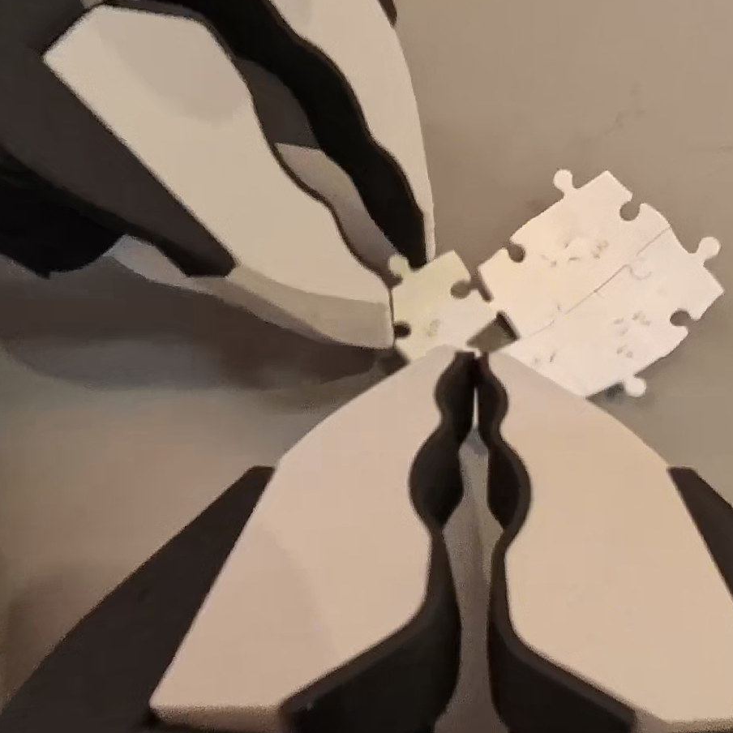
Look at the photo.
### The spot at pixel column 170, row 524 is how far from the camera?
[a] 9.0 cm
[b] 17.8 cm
b

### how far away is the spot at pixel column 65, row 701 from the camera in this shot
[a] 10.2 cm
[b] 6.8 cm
b

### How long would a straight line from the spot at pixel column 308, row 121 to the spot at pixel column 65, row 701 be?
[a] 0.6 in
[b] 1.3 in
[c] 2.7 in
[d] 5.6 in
d

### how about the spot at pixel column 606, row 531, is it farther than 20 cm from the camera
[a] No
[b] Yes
a

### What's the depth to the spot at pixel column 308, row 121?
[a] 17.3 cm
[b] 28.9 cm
a

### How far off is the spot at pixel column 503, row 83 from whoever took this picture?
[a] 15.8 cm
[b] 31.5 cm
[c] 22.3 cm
c

